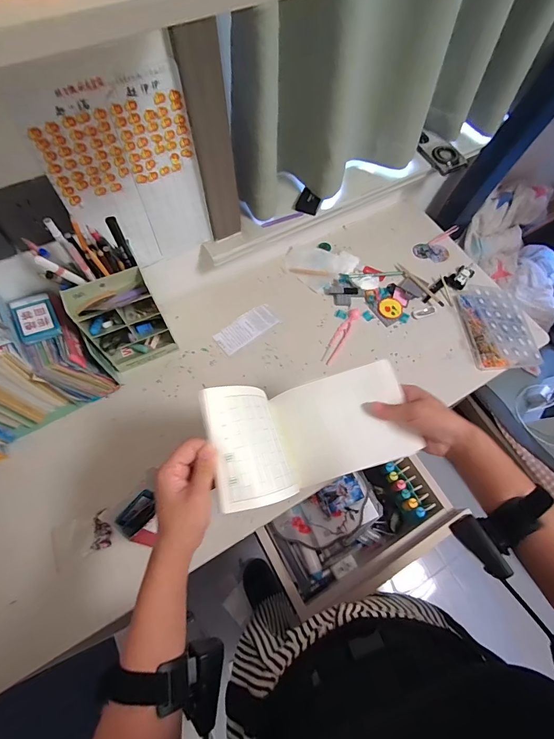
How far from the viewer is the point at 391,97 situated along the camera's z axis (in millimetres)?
682

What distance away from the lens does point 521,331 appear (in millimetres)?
744

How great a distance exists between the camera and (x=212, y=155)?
58.4 centimetres

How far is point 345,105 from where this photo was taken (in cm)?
62.4

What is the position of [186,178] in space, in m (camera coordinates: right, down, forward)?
(-0.142, -0.306, 0.605)

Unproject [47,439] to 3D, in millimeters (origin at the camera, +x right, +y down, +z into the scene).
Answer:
(-408, 126, 686)

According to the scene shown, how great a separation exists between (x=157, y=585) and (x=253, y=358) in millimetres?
472

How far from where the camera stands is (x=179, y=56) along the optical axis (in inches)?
18.19

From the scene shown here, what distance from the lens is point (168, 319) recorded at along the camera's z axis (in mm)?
790

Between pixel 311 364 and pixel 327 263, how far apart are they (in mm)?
255

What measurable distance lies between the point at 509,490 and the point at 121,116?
65.6 centimetres

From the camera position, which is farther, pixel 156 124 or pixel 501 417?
pixel 501 417

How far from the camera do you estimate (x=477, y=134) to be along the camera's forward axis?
838 mm

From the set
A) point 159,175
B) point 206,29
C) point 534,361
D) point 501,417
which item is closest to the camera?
point 206,29

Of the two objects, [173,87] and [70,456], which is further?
[70,456]

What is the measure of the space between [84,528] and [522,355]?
85.7 centimetres

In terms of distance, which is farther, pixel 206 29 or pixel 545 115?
pixel 545 115

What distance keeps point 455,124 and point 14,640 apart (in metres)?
1.234

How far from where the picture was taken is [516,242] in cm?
103.0

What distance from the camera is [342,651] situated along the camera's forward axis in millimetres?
360

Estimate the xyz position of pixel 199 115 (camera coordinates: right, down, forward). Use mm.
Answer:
(-105, -353, 526)

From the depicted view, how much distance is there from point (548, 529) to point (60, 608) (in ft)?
2.190

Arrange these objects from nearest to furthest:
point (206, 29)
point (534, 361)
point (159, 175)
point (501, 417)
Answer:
point (206, 29) < point (159, 175) < point (534, 361) < point (501, 417)
